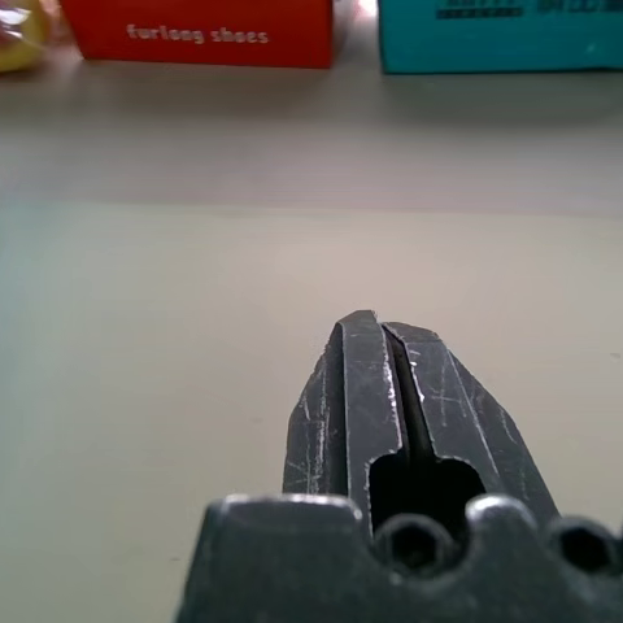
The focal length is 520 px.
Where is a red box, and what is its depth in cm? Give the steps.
Position in the image: (201, 29)
Opposite edges: (74, 34), (331, 34)
Span in pixels = 331 - 74 = 257 px
Real span: about 13.8 cm
Distance = focal length * real span / span in pixels = 520 * 13.8 / 257 = 27.9 cm
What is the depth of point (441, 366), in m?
0.074
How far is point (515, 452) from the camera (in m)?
0.064
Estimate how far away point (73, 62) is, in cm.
29.0
